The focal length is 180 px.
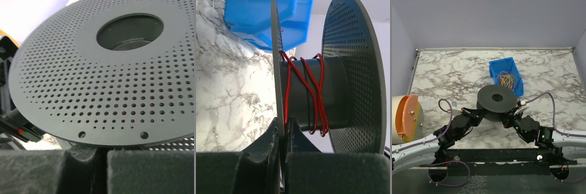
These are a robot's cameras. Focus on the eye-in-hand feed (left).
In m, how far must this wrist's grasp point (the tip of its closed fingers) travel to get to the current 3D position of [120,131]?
0.071

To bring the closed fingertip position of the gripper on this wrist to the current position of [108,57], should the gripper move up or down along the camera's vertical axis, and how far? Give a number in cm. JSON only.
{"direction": "up", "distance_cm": 4.5}

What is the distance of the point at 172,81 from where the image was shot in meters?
0.086

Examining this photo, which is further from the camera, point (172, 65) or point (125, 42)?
point (125, 42)

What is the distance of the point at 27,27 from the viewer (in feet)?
2.181

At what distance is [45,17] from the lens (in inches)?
27.47

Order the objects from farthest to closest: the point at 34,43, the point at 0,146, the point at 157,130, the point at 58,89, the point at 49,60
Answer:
the point at 0,146 → the point at 34,43 → the point at 49,60 → the point at 58,89 → the point at 157,130

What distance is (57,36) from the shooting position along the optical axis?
0.494ft

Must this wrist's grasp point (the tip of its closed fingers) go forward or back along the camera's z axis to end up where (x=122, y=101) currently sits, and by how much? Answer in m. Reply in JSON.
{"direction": "back", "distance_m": 0.061}

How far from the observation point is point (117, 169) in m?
0.032

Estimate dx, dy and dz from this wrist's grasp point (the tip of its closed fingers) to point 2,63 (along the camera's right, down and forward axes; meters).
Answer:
(-0.129, -0.061, 0.083)

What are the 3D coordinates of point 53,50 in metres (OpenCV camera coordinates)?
(-0.033, -0.035, 0.138)

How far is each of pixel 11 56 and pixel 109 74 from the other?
0.226 metres

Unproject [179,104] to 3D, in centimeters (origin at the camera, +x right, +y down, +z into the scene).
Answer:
(3.9, 0.4, 7.9)

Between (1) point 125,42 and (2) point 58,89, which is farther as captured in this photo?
(1) point 125,42

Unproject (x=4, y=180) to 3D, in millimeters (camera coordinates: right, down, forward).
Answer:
(-16, 15, 33)

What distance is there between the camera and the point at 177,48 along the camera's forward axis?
100 millimetres

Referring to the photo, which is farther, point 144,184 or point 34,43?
point 34,43

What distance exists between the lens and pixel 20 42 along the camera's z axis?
2.175 feet

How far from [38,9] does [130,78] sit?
697 millimetres

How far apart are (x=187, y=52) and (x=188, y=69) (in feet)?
0.044

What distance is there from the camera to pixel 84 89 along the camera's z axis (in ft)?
0.333

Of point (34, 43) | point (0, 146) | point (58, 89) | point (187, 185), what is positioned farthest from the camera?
point (0, 146)

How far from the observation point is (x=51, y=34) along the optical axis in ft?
0.510

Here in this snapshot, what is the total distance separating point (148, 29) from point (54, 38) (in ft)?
0.254

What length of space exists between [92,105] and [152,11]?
3.65 inches

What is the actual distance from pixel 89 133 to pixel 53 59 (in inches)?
2.83
